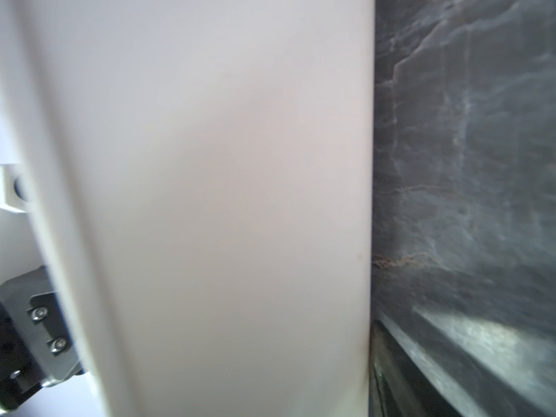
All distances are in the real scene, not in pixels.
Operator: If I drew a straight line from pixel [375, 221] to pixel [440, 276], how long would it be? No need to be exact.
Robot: 3 cm
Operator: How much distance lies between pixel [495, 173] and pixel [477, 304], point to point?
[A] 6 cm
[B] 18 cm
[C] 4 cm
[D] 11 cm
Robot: [C] 4 cm
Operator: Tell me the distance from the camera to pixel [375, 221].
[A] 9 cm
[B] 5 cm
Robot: [A] 9 cm
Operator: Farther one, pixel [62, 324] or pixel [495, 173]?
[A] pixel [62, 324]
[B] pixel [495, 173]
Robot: [A] pixel [62, 324]
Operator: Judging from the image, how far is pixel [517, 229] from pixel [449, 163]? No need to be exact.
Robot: 2 cm
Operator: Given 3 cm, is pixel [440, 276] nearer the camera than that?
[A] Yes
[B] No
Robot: [B] No
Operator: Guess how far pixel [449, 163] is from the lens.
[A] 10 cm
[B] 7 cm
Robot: [B] 7 cm
